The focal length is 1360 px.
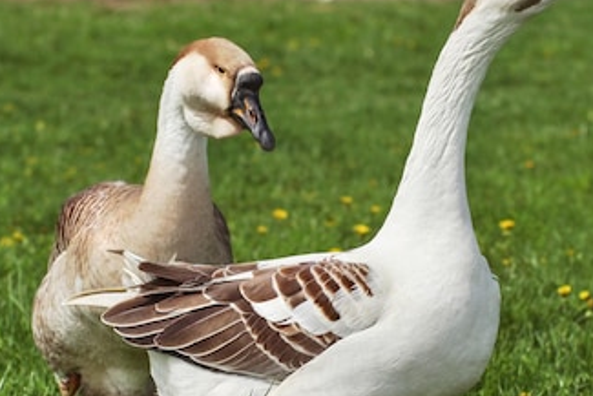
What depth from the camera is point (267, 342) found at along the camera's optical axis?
3.58 meters

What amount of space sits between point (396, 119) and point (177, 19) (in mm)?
5087

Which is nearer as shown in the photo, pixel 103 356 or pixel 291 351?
pixel 291 351

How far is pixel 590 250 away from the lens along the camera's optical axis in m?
7.03

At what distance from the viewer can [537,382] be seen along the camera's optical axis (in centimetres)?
499

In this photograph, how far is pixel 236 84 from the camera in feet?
12.4

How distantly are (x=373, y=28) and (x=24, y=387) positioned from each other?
36.6 feet

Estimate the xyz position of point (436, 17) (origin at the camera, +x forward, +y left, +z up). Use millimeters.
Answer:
(16236, -1669, 2145)

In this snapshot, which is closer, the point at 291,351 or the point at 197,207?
the point at 291,351

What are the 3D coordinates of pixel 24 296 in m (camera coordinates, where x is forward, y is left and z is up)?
(5.83, 1.16, -0.42)

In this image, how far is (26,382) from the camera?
484cm

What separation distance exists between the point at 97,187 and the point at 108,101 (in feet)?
23.3

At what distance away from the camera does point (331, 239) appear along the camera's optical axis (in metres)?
7.01

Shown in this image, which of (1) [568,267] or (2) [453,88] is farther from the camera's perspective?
(1) [568,267]

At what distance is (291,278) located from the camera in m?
3.65

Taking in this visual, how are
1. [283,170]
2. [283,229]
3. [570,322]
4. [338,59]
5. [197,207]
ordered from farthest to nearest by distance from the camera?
[338,59]
[283,170]
[283,229]
[570,322]
[197,207]

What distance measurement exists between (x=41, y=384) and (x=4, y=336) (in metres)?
0.65

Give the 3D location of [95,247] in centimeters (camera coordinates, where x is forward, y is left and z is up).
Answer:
(428, 63, -15)

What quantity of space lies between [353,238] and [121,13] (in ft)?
32.1

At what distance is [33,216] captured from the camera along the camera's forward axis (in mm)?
7809

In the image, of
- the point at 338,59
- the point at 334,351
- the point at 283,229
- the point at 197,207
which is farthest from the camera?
the point at 338,59

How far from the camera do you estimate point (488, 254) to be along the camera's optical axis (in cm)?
697

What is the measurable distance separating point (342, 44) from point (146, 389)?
10672 mm
